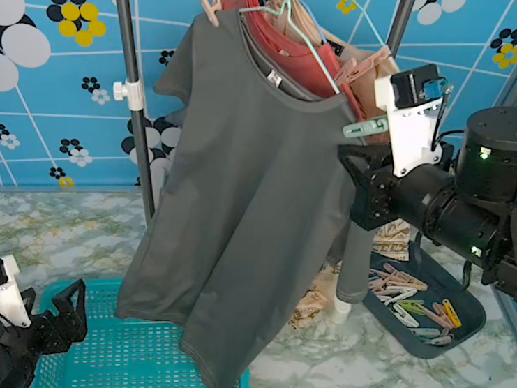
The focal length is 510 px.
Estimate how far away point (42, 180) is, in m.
1.255
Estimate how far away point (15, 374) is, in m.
0.596
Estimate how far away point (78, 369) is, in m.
0.932
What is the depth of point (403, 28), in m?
0.732
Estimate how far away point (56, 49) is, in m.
0.997
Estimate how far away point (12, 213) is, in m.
1.190
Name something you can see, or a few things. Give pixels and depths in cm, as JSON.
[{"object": "pile of coloured clothespins", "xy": [435, 323], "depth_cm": 99.9}]
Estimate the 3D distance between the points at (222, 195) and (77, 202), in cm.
56.2
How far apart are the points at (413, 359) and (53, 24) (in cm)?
91.4
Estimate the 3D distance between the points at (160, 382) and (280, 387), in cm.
21.6
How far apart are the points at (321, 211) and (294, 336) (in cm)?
44.2
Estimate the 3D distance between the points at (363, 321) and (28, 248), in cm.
71.6
